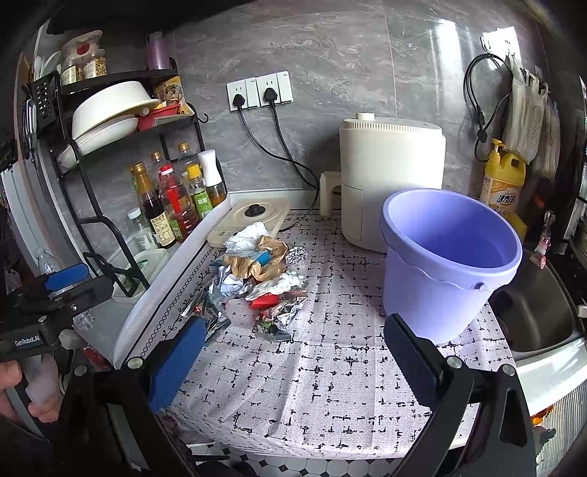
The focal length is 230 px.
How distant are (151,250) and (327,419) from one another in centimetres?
57.2

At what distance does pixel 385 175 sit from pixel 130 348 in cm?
54.7

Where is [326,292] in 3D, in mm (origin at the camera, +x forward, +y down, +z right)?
(378, 70, 56)

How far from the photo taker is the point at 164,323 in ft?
1.159

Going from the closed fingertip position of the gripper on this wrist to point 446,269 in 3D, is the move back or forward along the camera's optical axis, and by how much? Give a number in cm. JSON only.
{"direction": "forward", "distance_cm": 3.6}

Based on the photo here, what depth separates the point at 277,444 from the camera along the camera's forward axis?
189 millimetres

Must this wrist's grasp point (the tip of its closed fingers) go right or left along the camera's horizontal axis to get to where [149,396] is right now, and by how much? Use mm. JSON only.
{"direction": "left", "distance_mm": 52}

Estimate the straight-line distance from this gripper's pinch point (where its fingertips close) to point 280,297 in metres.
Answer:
0.233

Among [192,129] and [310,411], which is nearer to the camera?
[310,411]

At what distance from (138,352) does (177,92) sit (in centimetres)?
66.6

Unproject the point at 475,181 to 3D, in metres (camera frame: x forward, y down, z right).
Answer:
(0.471, -0.202, 0.526)

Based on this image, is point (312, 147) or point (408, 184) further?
point (312, 147)

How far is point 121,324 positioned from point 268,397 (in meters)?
0.347

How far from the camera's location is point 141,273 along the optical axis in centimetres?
36.5

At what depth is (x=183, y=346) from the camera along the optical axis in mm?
85

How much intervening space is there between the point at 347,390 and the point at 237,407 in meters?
0.142

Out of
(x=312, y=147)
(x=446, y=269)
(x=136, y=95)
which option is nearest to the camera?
(x=446, y=269)

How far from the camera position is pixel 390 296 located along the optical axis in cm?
28.0

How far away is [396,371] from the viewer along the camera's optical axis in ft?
0.804

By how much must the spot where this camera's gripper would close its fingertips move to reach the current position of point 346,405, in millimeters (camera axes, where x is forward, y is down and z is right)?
(93, 150, 62)

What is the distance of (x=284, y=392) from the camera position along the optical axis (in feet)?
0.806

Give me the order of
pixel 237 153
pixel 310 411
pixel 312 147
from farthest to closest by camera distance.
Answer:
pixel 237 153, pixel 312 147, pixel 310 411

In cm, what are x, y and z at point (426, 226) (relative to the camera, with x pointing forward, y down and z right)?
(31.5, -4.0, 21.1)

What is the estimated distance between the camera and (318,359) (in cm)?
28.1

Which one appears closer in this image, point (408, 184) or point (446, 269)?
point (446, 269)

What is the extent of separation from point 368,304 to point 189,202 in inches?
19.36

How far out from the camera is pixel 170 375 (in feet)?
0.232
